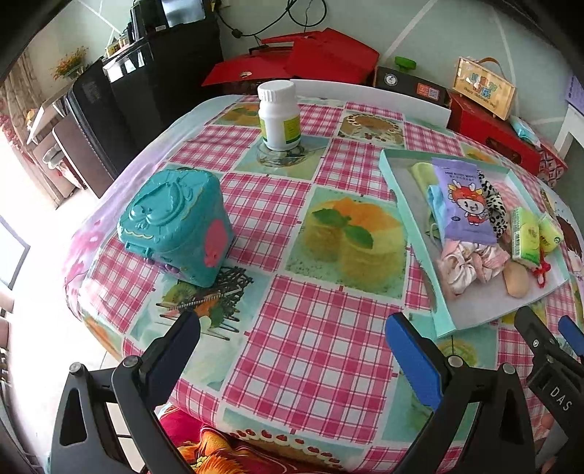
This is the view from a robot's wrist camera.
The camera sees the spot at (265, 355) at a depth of 16.8 cm.
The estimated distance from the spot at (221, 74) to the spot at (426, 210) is 69.6 cm.
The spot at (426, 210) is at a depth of 23.2 cm.
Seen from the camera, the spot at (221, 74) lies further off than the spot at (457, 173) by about 33.3 cm.
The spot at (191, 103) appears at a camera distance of 59.9 cm.
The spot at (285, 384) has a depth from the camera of 15.3 cm.
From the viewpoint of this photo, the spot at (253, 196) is 26.5 cm away.
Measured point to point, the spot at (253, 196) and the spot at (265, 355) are 18.2 cm apart.
